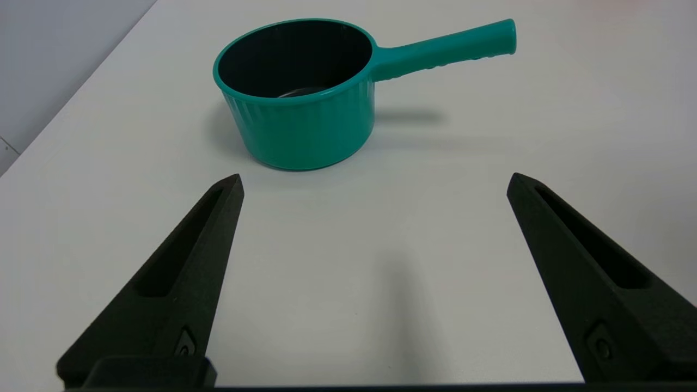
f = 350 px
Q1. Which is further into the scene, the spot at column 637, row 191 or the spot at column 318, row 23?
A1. spot at column 318, row 23

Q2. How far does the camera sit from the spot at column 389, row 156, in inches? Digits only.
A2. 10.2

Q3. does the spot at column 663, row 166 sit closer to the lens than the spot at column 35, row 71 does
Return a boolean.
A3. true

